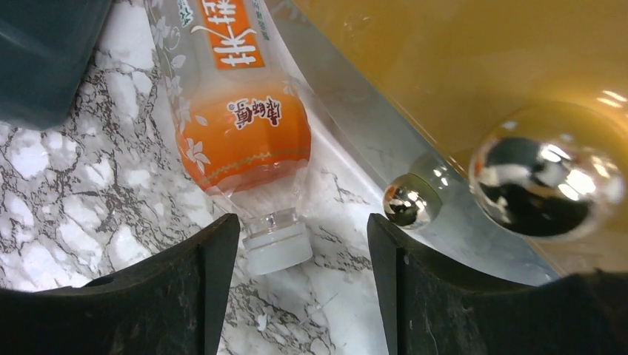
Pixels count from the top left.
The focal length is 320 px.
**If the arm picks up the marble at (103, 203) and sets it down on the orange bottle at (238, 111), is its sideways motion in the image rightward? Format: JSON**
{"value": "yes"}

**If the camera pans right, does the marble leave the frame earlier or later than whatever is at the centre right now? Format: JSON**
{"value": "earlier"}

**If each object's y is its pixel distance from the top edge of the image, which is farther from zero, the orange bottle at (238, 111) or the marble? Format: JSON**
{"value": "the marble"}

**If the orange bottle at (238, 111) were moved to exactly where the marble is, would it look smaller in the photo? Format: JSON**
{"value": "yes"}

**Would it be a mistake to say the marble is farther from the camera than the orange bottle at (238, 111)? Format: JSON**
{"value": "no"}

